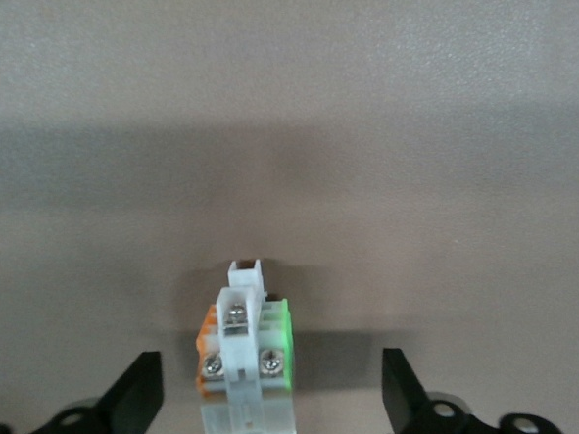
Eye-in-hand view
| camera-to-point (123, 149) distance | 13 centimetres |
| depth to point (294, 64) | 13 centimetres |
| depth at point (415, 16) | 12 centimetres |
